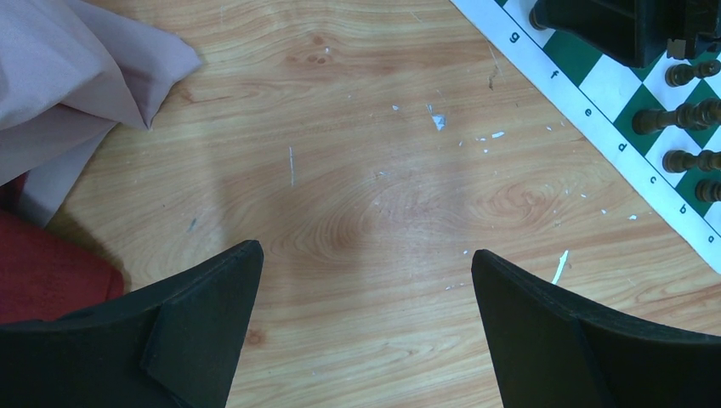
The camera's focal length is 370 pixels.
The pink cloth located at (93, 65) closer than 170 millimeters to the fingertips?
(1) Yes
(2) No
Answer: 1
How far must I translate sideways so my jaws align with the board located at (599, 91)?
(1) left 157 millimeters
(2) right 157 millimeters
Answer: 2
How far across, left or right, is the dark pawn located at (682, 72) from the jaws?
(1) right 215 millimeters
(2) left 215 millimeters
Answer: 1
Along the gripper's forward direction, how far do the fingertips have left to the board?
(1) 302 millimeters
(2) 142 millimeters
Answer: 2
